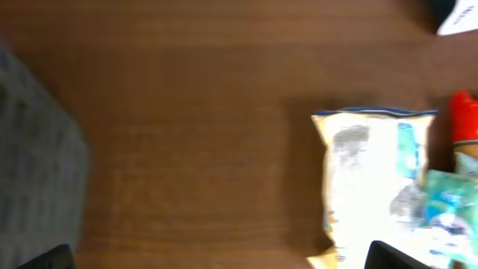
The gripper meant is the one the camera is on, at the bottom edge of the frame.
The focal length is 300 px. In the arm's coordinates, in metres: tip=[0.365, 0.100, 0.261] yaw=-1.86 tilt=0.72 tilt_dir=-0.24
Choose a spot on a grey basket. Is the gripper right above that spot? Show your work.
Grey basket: at (10, 151)
Spot straight below the gripper: (228, 240)
Error right in the image ≈ -0.150 m
Error up in the image ≈ 0.061 m
Image right, in the arm's axes = (cos(yaw), sin(yaw)) = (cos(-1.86), sin(-1.86)) = (-0.285, -0.958)
Image up, in the arm's axes = (-sin(yaw), cos(yaw)) = (0.958, -0.285)
Move = error right * image right + error up * image up = -0.150 * (-0.285, -0.958) + 0.061 * (0.958, -0.285) = (0.101, 0.126) m
Goal = tip + move = (0.365, 0.100) + (0.101, 0.126) = (0.466, 0.226) m
Distance to move = sqrt(0.101^2 + 0.126^2) = 0.161 m
Lined up (within 0.02 m)? 0.161 >= 0.02, so no
